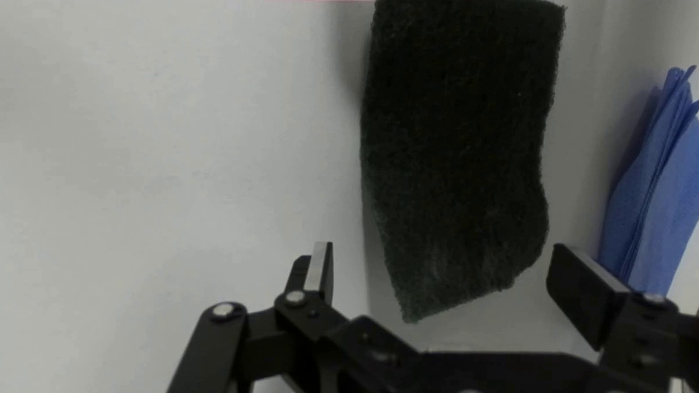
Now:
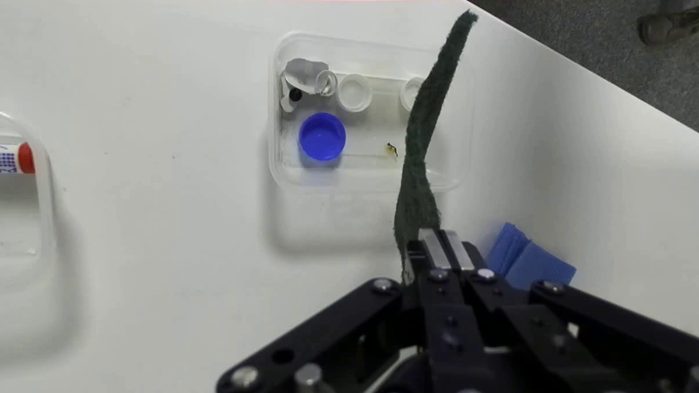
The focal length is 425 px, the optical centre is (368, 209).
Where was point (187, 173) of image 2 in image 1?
out of view
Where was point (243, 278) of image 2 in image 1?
[282, 144]
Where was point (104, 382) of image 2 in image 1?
out of view
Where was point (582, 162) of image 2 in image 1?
out of view
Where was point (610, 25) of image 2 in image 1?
out of view
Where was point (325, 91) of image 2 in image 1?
out of view
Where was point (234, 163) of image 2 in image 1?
out of view
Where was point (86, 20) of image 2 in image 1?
out of view
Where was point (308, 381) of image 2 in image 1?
on the gripper
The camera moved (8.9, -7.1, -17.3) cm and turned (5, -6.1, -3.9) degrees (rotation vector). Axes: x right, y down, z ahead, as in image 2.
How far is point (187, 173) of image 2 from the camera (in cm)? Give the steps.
In image 1: out of view, so can't triangulate
Depth by eye ≈ 32.4 cm
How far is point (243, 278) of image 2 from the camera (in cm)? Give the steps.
In image 1: (282, 144)
Lens distortion: small
Corrected for the turn = (282, 144) rotated by (-5, 6.1, 3.9) degrees = (332, 178)
Shift in y = 178 − 278 = -100 px
Pixels from centre = 178 − 209 = -31 px
Depth = (focal length × move down − pixels from centre × move ahead) / shift = (425 × (-7.1) − (-31) × (-17.3)) / (-100) = (-3017.5 − 536.3) / (-100) = -3553.8 / (-100) = 35.5 cm
